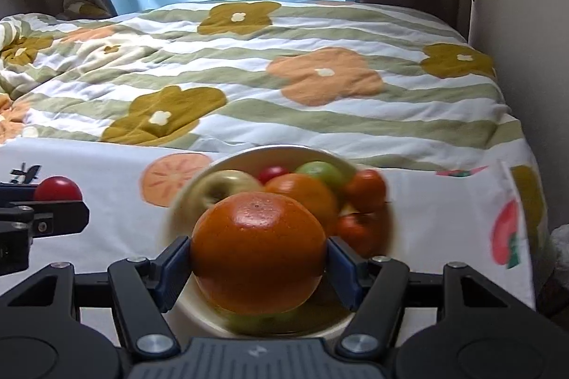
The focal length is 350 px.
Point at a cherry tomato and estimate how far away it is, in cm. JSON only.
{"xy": [364, 192], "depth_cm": 27.0}
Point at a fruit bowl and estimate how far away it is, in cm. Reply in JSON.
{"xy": [195, 317], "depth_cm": 22.1}
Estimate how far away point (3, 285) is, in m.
0.280
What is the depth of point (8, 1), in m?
1.271
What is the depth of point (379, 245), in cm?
26.1
